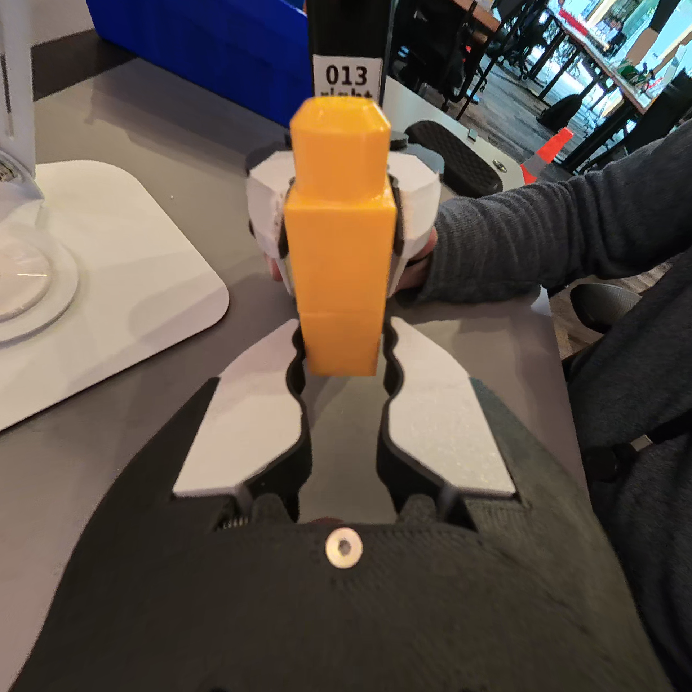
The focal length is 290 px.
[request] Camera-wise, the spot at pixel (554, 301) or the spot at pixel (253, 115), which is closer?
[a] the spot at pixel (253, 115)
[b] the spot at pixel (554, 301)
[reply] a
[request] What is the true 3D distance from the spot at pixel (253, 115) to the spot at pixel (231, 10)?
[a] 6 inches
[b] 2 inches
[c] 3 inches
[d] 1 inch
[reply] c
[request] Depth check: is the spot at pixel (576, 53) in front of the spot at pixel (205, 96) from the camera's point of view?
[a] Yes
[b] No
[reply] b
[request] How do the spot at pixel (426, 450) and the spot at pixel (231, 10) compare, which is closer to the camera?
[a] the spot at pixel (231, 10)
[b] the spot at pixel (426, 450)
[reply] b
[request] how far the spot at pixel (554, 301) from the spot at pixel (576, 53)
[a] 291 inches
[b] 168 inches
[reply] b
